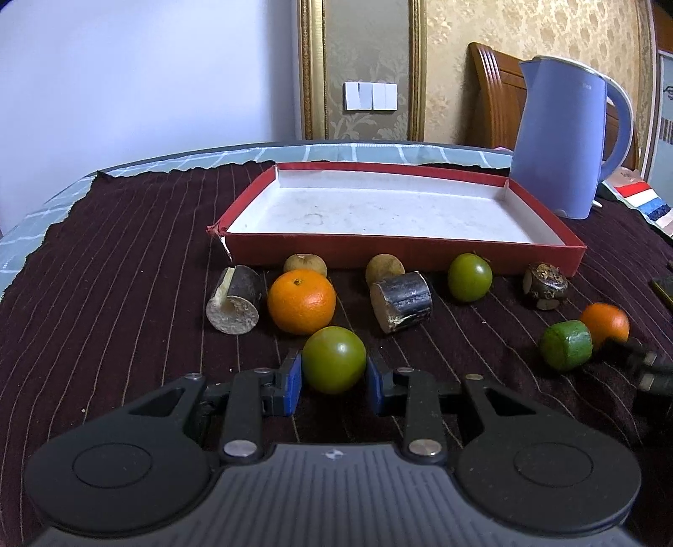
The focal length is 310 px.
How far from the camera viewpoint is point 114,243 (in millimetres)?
302

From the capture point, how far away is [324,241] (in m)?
0.228

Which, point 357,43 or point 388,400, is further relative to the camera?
point 357,43

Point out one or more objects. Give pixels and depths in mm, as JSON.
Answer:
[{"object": "dark rough fruit", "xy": [545, 286], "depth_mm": 200}, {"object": "blue kettle", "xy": [564, 139], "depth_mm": 313}, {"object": "round green fruit", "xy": [335, 360], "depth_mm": 135}, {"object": "empty red tray", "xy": [379, 248], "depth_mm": 228}]

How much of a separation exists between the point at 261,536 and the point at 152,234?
352mm

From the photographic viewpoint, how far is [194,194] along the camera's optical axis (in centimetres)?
40.8

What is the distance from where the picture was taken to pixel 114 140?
0.766m

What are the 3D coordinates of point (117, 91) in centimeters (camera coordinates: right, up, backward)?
(-68.1, 59.1, -68.2)

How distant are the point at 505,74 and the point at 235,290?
1257 mm

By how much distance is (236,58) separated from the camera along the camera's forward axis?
0.750 meters

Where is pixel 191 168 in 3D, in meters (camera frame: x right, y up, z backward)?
(-0.262, 0.204, -0.512)

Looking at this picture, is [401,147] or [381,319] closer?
[381,319]

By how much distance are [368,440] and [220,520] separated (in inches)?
4.29

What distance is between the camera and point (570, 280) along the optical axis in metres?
0.236

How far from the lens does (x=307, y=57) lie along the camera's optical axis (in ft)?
2.375

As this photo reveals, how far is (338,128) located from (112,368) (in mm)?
903

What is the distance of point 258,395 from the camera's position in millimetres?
86

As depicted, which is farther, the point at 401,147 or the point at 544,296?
the point at 401,147
